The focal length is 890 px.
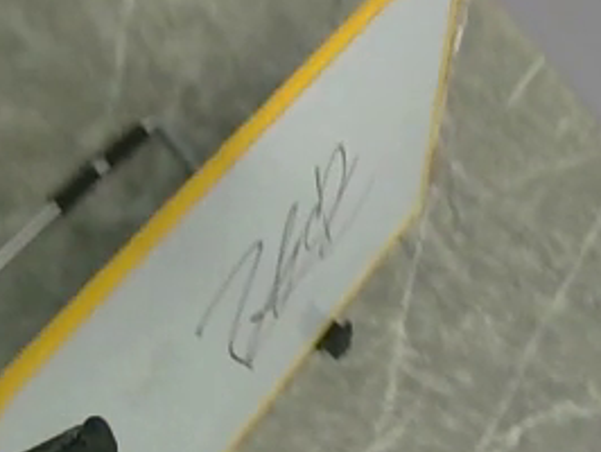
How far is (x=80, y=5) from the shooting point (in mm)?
454

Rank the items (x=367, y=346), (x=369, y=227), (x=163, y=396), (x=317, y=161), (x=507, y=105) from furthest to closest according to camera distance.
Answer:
(x=507, y=105) > (x=367, y=346) > (x=369, y=227) > (x=317, y=161) > (x=163, y=396)

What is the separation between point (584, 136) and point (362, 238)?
31.2cm

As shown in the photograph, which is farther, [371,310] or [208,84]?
[371,310]

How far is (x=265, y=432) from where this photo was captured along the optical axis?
1.677 ft

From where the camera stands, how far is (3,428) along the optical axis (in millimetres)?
267

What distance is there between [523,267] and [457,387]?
0.373 ft

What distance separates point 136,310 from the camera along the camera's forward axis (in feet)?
1.002

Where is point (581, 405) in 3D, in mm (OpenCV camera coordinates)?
(237, 150, 714)

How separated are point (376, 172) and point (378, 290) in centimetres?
13.3

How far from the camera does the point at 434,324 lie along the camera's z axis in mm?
603

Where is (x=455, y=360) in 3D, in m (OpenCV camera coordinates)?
(0.110, 0.095, 0.616)

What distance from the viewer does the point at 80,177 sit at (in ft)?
1.472

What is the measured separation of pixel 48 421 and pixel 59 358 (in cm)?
2.6

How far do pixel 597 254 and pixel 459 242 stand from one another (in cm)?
17.7

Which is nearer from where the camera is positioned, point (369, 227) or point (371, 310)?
point (369, 227)

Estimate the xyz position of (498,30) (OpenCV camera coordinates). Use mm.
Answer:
(145, -141, 655)

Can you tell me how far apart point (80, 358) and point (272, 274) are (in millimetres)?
128

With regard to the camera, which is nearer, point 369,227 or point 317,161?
point 317,161

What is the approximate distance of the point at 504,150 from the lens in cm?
65.7

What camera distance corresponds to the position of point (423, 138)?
50.0 centimetres

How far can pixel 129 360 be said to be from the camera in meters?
0.320

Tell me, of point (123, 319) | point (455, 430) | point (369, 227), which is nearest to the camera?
point (123, 319)
